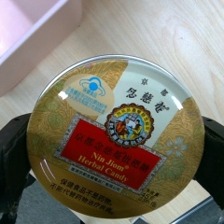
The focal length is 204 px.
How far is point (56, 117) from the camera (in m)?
0.07
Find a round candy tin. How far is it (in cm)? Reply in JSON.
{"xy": [115, 137], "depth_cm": 6.9}
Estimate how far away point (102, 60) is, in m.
0.06
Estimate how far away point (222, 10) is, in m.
0.22
